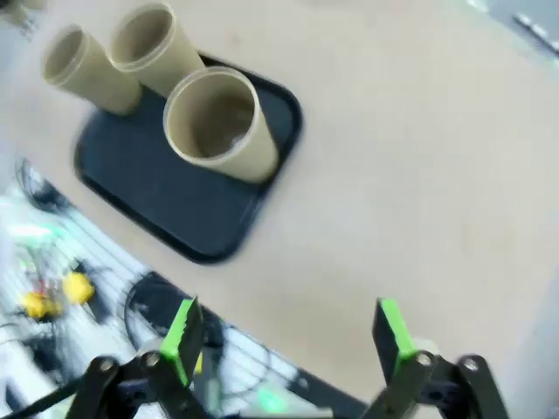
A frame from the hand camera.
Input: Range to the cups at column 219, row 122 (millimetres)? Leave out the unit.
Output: 353
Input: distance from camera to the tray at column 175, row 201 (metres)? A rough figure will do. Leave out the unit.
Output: 0.43
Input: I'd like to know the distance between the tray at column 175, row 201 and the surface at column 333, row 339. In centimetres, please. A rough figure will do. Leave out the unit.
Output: 29
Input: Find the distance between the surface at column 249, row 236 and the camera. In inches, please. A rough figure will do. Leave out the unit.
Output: 16
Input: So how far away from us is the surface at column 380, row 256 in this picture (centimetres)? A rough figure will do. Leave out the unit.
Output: 39
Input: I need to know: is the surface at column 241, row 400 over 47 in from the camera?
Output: Nope
